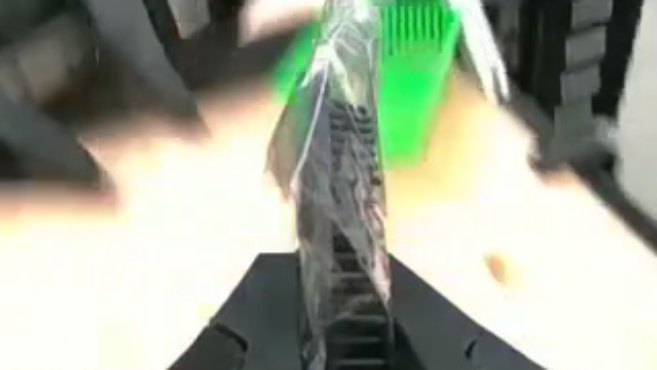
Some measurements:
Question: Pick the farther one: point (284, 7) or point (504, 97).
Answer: Point (284, 7) is the farther one.

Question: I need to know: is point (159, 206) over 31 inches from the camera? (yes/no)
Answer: no

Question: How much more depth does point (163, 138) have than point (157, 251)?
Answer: About 4 inches.

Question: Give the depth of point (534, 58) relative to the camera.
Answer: Depth: 26 inches.

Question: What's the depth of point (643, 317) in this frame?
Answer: It's roughly 15 inches from the lens.

